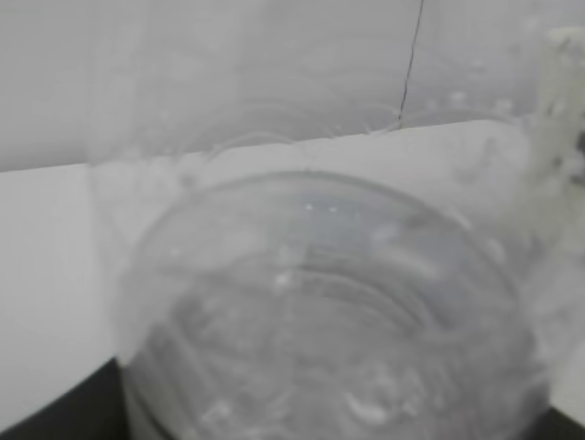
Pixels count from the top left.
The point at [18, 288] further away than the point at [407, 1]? No
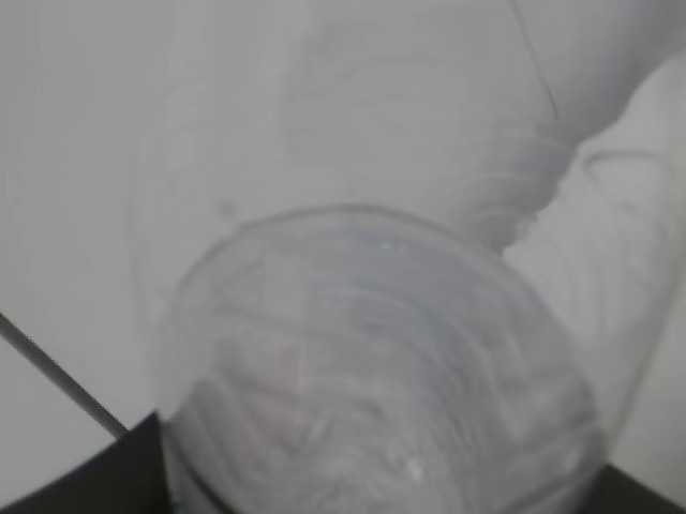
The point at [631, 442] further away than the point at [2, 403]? No
